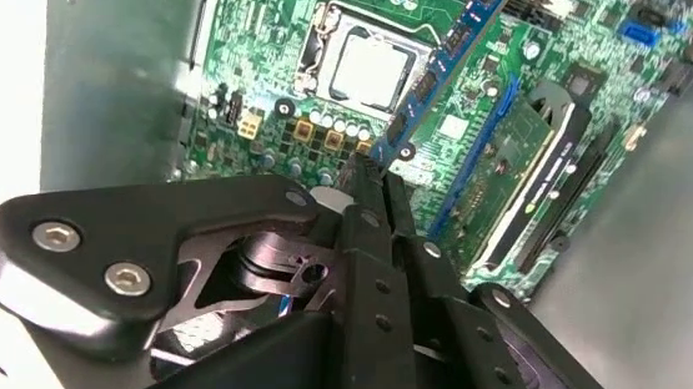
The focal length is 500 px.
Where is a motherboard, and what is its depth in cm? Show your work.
Location: (334, 18)
Opposite edges: (209, 38), (649, 120)
Size in the image = sqrt((649 - 209)^2 + (120 - 38)^2) = 448 px
Real size ≈ 24.6 cm
Distance = focal length * real size / size in the image = 500 * 24.6 / 448 = 27.5 cm
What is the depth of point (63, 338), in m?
0.071
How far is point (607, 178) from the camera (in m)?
0.290
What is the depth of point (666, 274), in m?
0.225
